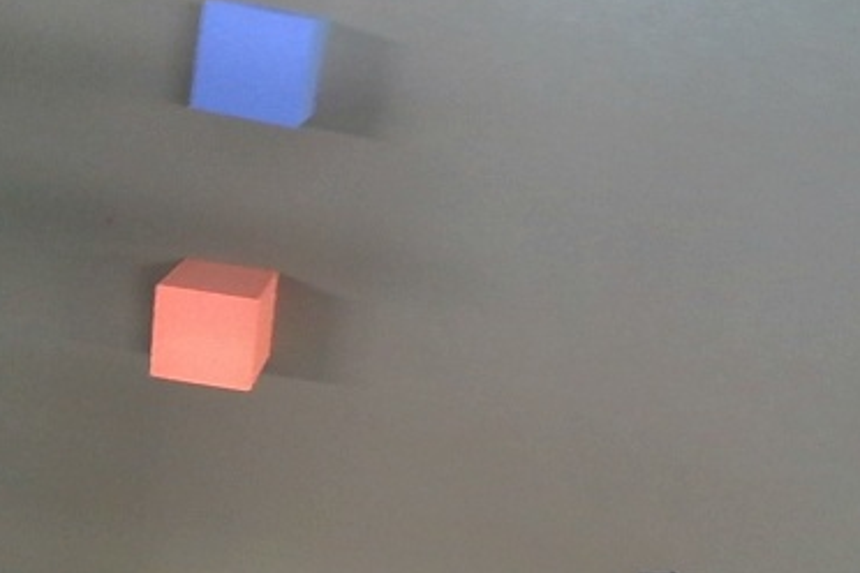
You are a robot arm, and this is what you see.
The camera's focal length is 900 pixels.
If the robot picked up the blue block at pixel <260, 54> and carried it over to the orange block at pixel <213, 308>, would it move up or down in the image?
Down
Is the blue block at pixel <260, 54> narrower than 20 centimeters or not? Write 1 for yes and 0 for no.
1
